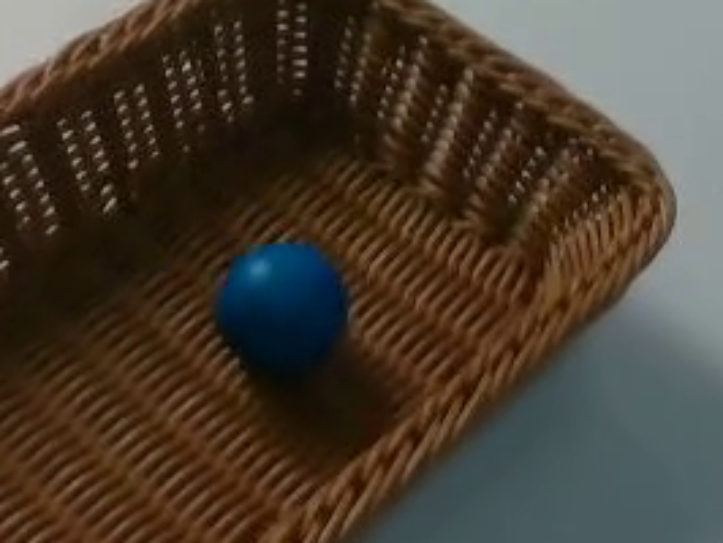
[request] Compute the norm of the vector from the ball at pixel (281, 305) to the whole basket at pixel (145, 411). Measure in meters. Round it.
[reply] approximately 0.06 m
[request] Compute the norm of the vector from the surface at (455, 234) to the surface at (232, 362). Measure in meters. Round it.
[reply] approximately 0.10 m
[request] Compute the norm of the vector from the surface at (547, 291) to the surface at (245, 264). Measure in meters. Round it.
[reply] approximately 0.12 m
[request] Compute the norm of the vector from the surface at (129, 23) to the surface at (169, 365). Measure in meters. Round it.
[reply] approximately 0.13 m
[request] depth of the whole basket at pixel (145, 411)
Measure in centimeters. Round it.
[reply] approximately 54 cm
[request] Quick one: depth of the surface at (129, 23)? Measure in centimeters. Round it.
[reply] approximately 59 cm
